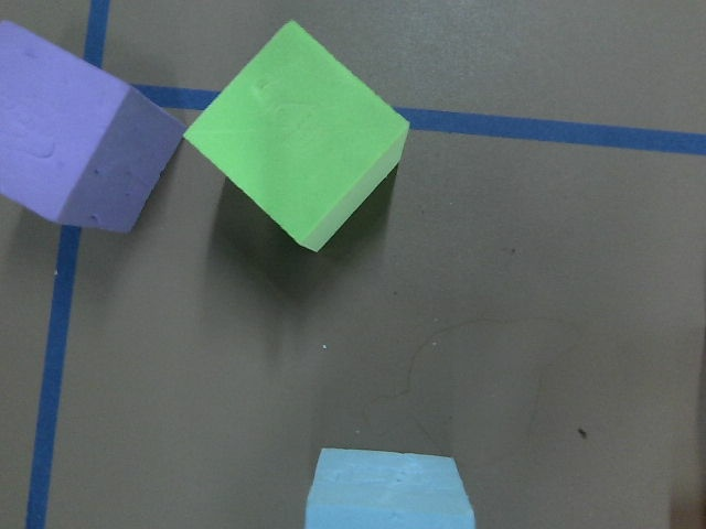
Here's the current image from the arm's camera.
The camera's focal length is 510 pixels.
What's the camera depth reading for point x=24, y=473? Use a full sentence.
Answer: Point x=24, y=473 appears at a camera distance of 24 cm.
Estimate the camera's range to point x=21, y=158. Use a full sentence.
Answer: From where the picture was taken, point x=21, y=158 is about 18 cm away.
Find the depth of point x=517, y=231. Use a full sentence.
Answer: Along the camera's viewing axis, point x=517, y=231 is 23 cm out.
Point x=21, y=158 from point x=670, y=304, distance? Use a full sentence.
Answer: The vector from point x=21, y=158 to point x=670, y=304 has a length of 27 cm.
